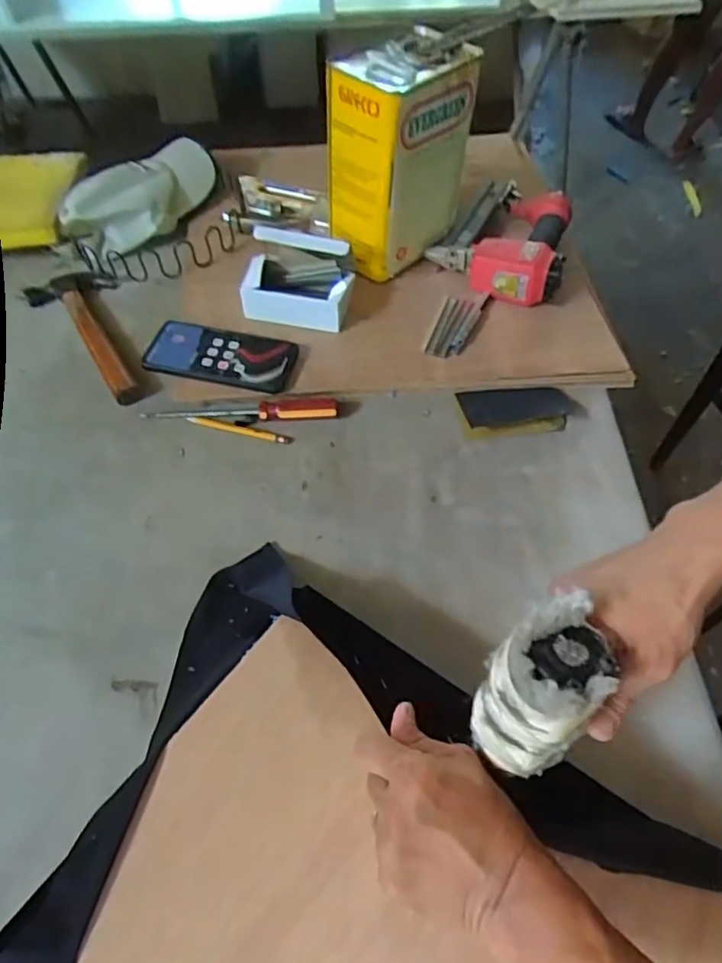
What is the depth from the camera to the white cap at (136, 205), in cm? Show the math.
Edges: (61, 233), (214, 165)
Physical size parallel to the image plane: about 24.3 cm
Size in pixels = sqrt((214 - 61)^2 + (233 - 165)^2) = 167 px
Focal length: about 610 px
Distance = focal length * physical size / size in pixels = 610 * 24.3 / 167 = 88.8 cm
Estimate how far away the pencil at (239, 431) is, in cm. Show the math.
Edges: (187, 419), (291, 442)
Physical size parallel to the image plane: about 11.8 cm
Size in pixels = sqrt((291 - 187)^2 + (442 - 419)^2) = 107 px
Distance = focal length * physical size / size in pixels = 610 * 11.8 / 107 = 67.3 cm
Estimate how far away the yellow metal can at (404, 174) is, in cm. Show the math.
Edges: (404, 38), (387, 281)
Physical size parallel to the image plane: about 30.2 cm
Size in pixels = sqrt((404 - 387)^2 + (281 - 38)^2) = 244 px
Distance = focal length * physical size / size in pixels = 610 * 30.2 / 244 = 75.5 cm
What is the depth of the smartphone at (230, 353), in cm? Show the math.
Edges: (149, 344), (293, 371)
Physical size parallel to the image plane: about 16.9 cm
Size in pixels = sqrt((293 - 149)^2 + (371 - 344)^2) = 147 px
Distance = focal length * physical size / size in pixels = 610 * 16.9 / 147 = 70.1 cm
